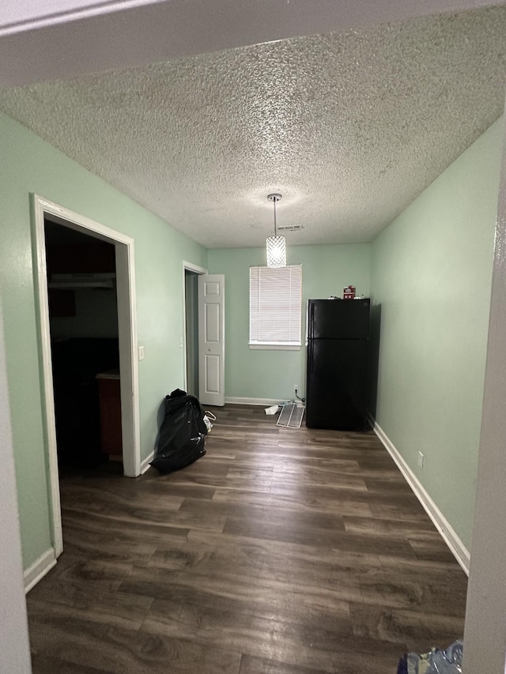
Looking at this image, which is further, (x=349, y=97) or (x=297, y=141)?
(x=297, y=141)

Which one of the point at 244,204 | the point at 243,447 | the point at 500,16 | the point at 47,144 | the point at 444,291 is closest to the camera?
the point at 500,16

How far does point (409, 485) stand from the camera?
7.36ft

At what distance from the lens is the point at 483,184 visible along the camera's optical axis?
1.43 meters

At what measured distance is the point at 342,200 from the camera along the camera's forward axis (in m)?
2.33

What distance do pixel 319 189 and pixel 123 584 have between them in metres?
2.86

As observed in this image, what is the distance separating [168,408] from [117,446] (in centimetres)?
56

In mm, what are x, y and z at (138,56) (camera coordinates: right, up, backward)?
(-268, 657, -627)

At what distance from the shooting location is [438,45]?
3.11ft

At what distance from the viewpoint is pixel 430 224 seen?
202cm

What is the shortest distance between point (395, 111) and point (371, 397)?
308 cm

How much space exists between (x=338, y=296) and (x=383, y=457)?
2.22 meters

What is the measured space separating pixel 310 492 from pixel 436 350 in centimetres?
145

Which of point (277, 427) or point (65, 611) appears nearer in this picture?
point (65, 611)

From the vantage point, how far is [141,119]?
133 centimetres

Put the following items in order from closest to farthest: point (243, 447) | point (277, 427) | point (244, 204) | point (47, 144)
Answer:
point (47, 144)
point (244, 204)
point (243, 447)
point (277, 427)

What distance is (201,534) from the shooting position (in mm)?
1750

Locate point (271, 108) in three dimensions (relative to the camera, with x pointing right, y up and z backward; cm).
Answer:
(9, 107, -126)

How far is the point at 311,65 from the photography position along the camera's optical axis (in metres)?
1.03

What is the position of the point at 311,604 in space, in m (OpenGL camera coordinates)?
(0.29, -1.32, -1.33)

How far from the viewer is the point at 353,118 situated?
1324 millimetres

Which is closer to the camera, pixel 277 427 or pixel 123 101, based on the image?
pixel 123 101

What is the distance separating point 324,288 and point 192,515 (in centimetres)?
321
